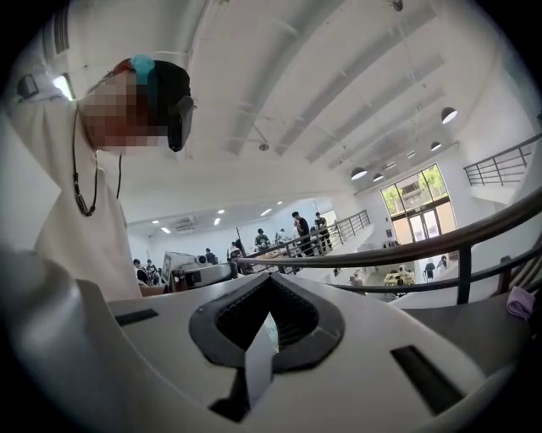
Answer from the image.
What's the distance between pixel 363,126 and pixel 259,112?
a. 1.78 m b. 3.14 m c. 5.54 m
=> b
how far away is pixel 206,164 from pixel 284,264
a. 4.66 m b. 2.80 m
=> b
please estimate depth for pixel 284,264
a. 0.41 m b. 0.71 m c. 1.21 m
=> c
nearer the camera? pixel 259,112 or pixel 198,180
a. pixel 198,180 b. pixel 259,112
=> b
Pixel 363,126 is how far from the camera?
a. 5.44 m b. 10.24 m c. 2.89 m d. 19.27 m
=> c
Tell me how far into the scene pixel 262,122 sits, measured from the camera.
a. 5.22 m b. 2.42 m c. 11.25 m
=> b
